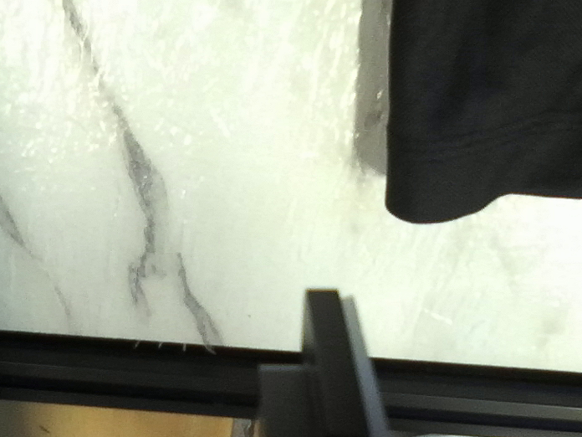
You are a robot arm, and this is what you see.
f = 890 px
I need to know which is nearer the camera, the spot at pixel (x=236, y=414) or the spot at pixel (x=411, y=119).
spot at pixel (x=411, y=119)

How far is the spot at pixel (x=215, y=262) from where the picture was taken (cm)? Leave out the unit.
30.2

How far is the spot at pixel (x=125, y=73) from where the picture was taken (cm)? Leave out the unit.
26.3

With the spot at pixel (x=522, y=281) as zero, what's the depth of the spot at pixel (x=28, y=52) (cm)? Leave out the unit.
-5.3

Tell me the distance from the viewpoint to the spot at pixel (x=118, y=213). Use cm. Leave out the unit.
29.0

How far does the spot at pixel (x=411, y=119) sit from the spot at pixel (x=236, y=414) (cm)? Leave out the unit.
12.7

